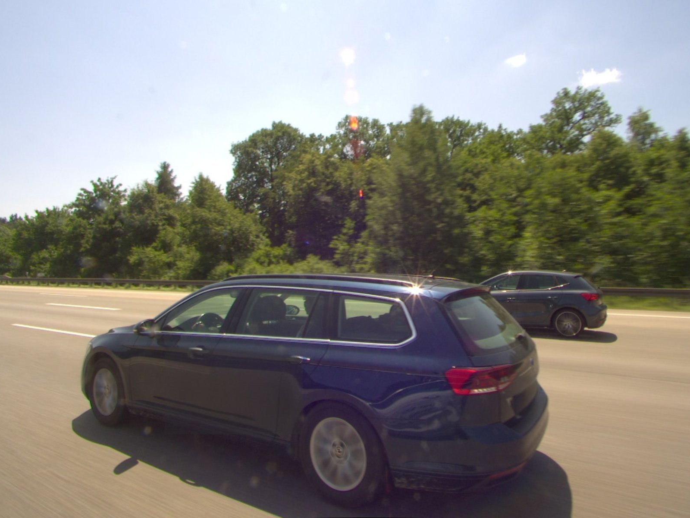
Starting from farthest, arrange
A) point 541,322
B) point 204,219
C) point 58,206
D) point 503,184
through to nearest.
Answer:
point 58,206 > point 204,219 > point 503,184 > point 541,322

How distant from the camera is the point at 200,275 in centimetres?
3874

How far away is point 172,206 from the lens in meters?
51.2

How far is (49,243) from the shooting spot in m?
58.0

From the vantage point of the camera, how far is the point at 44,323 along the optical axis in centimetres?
1272

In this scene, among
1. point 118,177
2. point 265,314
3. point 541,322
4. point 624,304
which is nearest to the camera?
point 541,322

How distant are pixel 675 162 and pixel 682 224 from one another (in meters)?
12.6

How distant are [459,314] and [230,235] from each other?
39.4m

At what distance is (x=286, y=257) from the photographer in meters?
41.3

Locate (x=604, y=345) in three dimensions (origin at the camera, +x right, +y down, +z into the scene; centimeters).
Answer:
(516, 166, 815)

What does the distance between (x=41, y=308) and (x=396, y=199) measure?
63.4ft

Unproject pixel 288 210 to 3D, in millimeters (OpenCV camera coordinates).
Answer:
(-5854, -4814, 44793)

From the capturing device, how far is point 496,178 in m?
42.3

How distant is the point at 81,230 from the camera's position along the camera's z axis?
5044 centimetres

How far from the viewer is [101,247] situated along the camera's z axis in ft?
153

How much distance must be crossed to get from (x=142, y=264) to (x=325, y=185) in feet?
66.0

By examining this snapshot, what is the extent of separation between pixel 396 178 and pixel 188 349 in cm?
2484

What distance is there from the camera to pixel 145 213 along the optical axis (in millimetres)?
48587

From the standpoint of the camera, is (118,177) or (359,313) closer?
(359,313)

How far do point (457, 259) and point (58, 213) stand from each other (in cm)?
5779

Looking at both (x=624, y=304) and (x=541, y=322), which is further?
(x=624, y=304)

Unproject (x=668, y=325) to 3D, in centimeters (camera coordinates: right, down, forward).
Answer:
(886, 174, 1117)

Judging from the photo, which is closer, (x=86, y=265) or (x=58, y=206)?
(x=86, y=265)
